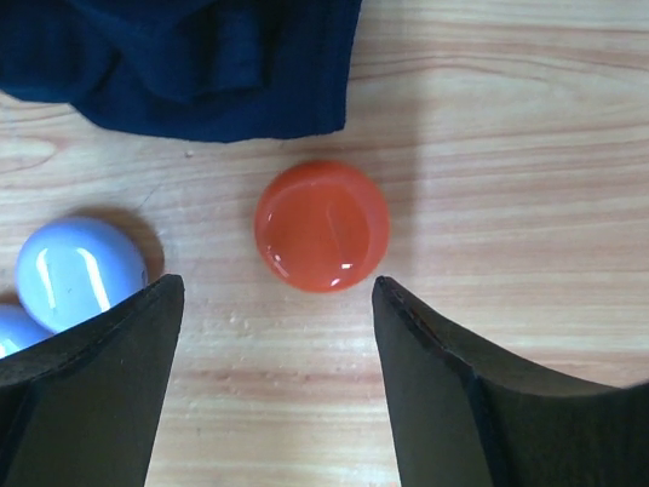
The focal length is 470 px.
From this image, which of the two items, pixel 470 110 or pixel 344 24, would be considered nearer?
pixel 344 24

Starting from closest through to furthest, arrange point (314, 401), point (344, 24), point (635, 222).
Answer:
point (344, 24) < point (635, 222) < point (314, 401)

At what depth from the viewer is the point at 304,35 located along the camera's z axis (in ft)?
0.466

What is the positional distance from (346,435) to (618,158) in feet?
0.527

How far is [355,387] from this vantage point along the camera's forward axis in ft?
0.692

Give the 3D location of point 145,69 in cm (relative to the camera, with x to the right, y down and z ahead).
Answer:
(-5.3, -5.2, 13.5)

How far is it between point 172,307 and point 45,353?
57 millimetres

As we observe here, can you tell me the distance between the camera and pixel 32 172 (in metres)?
0.177

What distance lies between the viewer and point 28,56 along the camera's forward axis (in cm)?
13.3

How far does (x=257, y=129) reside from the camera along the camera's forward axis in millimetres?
157

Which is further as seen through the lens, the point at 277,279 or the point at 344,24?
the point at 277,279

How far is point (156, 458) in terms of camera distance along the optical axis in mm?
225

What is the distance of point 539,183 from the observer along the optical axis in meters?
0.181

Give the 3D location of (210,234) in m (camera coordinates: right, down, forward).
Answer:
(-0.046, -0.004, 0.187)

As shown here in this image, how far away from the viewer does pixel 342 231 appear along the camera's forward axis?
167mm

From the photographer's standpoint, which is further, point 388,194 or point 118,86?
point 388,194

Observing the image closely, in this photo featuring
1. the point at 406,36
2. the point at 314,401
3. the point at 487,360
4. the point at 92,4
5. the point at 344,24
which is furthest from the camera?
the point at 314,401

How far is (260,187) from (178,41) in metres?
0.063

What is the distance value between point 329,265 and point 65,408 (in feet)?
0.354

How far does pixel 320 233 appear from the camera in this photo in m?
0.167

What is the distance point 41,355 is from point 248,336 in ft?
0.399

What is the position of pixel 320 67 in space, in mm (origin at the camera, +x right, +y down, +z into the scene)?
(-1, -54, 144)

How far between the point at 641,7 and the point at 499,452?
0.167 metres
